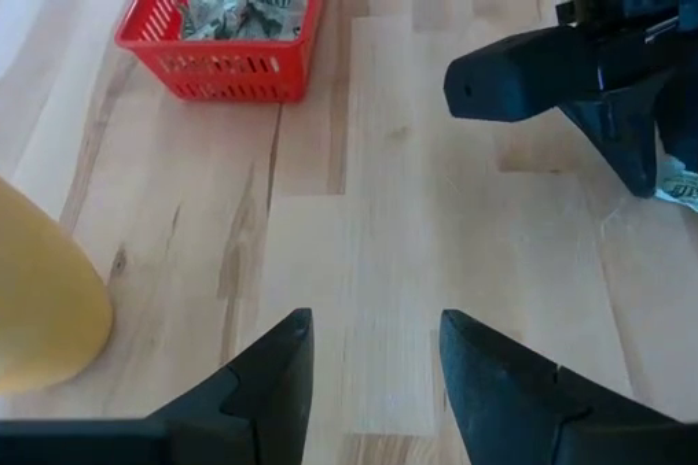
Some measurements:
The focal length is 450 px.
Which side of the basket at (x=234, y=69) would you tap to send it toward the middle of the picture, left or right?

Left.

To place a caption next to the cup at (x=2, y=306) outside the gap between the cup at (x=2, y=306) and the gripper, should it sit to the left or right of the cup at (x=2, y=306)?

Left.

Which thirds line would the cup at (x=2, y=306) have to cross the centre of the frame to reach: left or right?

Right.

